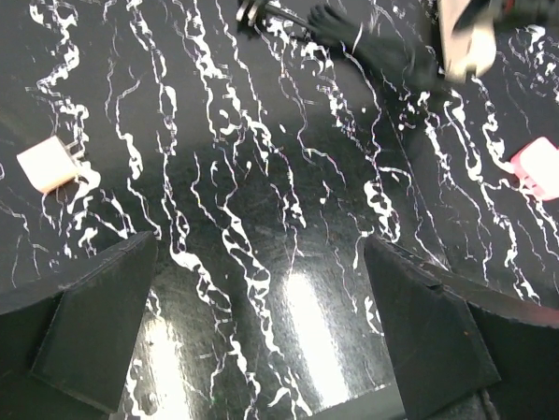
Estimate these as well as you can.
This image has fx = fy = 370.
Question: Suppose the robot spins its wrist half a turn around the camera's viewing axis. Would the plug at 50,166 then appear right or left of the pink boxy block at 537,163?
A: left B: right
Answer: B

Question: Which side of the pink boxy block at 537,163, left or right in the camera view, faces away from the plug?
A: right B: left
Answer: A

